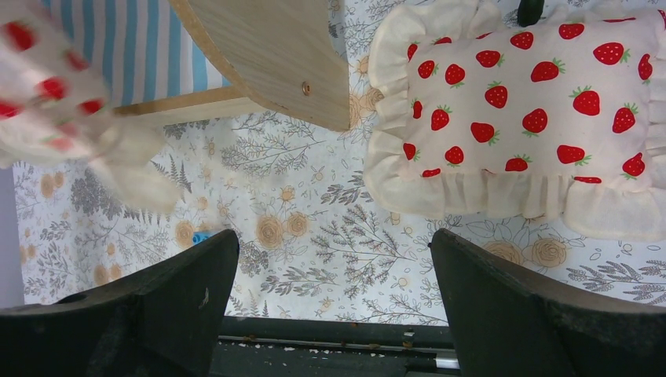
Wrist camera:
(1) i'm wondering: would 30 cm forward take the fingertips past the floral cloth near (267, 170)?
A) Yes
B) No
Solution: A)
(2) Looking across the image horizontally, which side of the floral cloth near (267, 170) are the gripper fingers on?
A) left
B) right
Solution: B)
